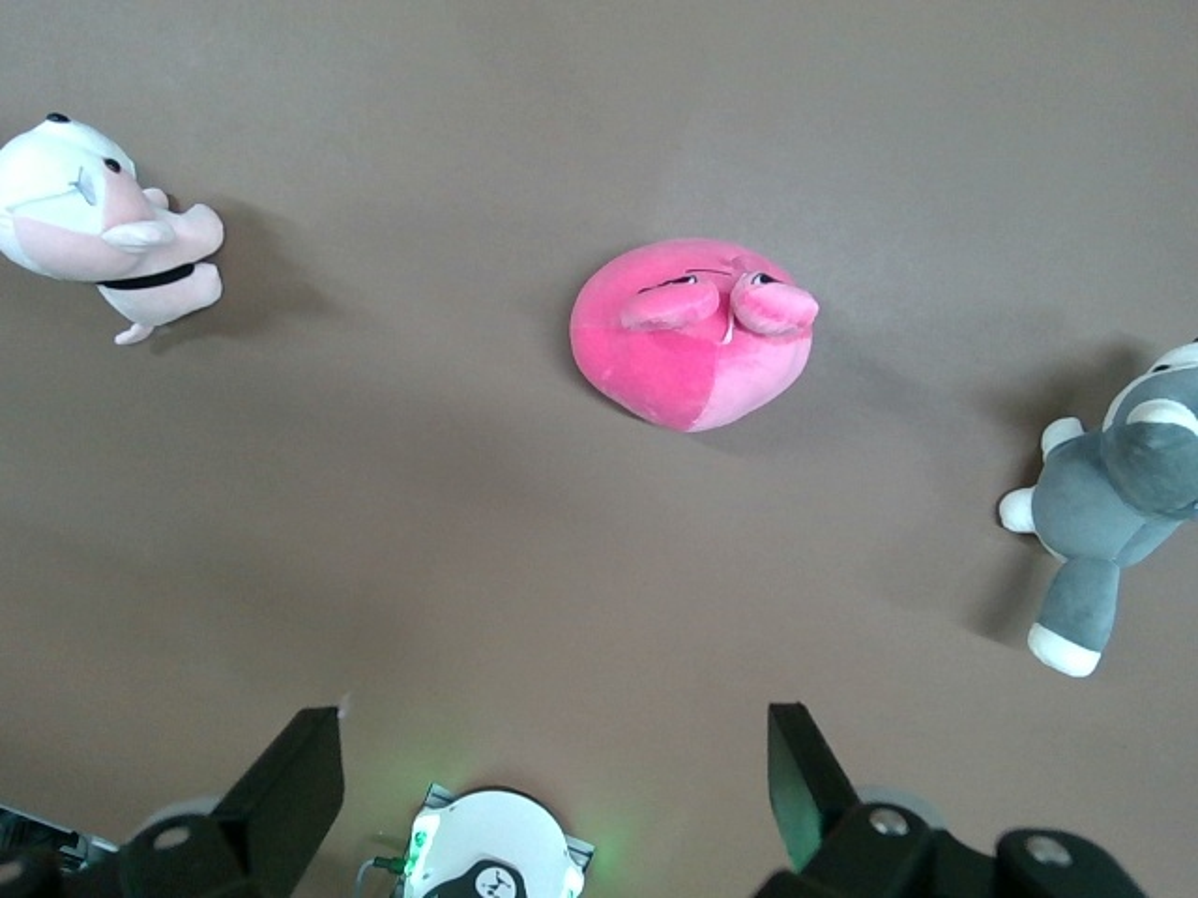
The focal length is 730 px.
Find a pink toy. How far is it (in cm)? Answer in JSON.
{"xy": [687, 328], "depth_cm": 49.9}
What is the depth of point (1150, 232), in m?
0.609
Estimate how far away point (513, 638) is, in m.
0.716
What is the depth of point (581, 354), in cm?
58.2
